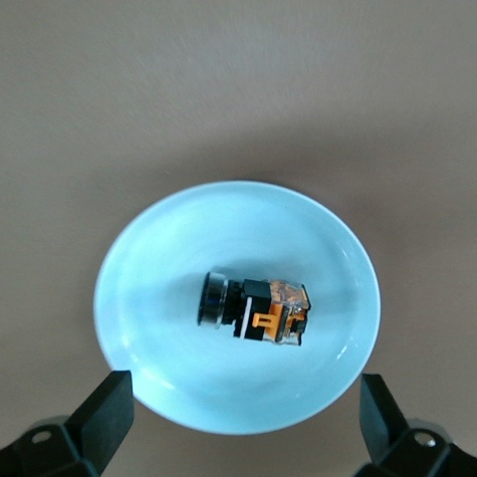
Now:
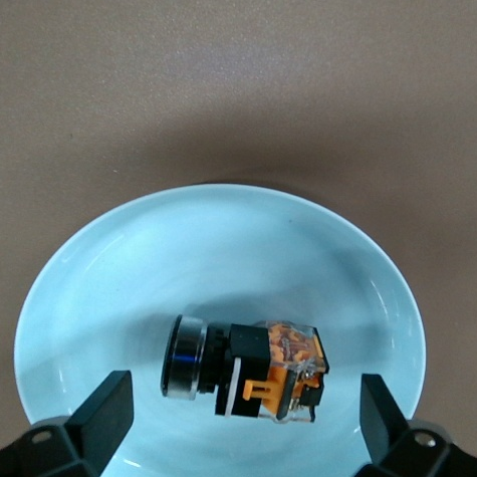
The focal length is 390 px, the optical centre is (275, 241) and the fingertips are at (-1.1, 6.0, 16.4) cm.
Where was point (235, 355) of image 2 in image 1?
[248, 295]
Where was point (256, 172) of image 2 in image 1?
[263, 173]
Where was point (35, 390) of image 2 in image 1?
[107, 325]
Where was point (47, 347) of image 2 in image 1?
[116, 295]
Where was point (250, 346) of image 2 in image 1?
[257, 291]
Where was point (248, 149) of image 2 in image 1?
[258, 157]
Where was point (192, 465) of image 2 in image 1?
[213, 386]
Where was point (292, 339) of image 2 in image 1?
[286, 290]
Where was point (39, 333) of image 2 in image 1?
[112, 284]
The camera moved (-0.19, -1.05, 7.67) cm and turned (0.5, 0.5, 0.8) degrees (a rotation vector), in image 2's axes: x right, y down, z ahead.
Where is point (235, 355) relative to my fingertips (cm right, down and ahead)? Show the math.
Match in image 1: (248, 295)
Lens distortion: small
With the camera's turn undone = (248, 295) rotated by (-0.5, -0.5, -0.8) degrees = (245, 299)
Disparity in y = 299 - 355 = -56 px
Pixels from centre = 299 - 241 = 58 px
Depth = (focal length * move down - pixels from centre * move ahead) / disparity = (390 * (-1.05) - 58 * 7.67) / (-56) = (-409.5 - 444.86) / (-56) = -854.36 / (-56) = 15.3 cm
Right of the camera = (x - centre x) * depth / focal length = (235 - 275) * 15.3 / 390 = -1.6 cm
Down from the camera = (y - centre y) * depth / focal length = (355 - 241) * 15.3 / 390 = 4.5 cm
Offset = (right, down, depth) - fingertips = (-1.6, 4.5, 15.3) - (-1.1, 6.0, 16.4) = (-0.5, -1.5, -1.1) cm
Would closing now pinch that exact spot? maybe
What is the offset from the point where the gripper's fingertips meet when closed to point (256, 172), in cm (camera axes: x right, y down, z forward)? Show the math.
Match in image 1: (263, 173)
Lens distortion: small
With the camera's turn undone = (263, 173) rotated by (-0.5, -0.5, -0.8) degrees = (259, 177)
Disparity in y = 177 - 172 = 5 px, too small to triangulate
Estimated depth ~ 16.9 cm
Right of the camera = (x - centre x) * depth / focal length = (256 - 275) * 16.9 / 390 = -0.8 cm
Down from the camera = (y - centre y) * depth / focal length = (172 - 241) * 16.9 / 390 = -3.0 cm
Offset = (right, down, depth) - fingertips = (-0.8, -3.0, 16.9) - (-1.1, 6.0, 16.4) = (0.3, -9.0, 0.5) cm
Would closing now pinch that exact spot? no
